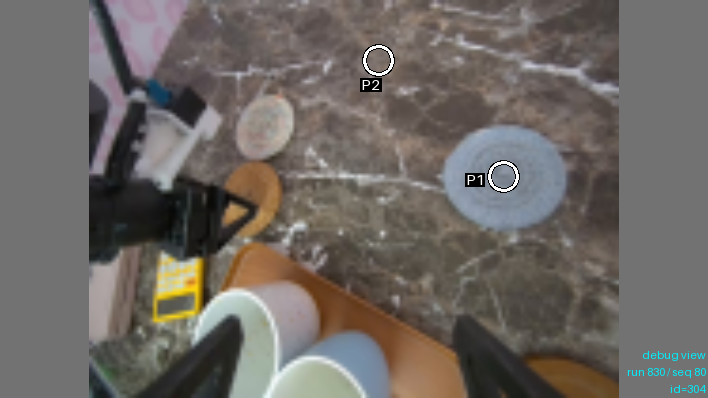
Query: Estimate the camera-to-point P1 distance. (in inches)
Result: 9.3 in
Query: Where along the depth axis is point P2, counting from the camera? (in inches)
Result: 12.5 in
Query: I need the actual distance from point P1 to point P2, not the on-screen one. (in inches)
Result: 8.4 in
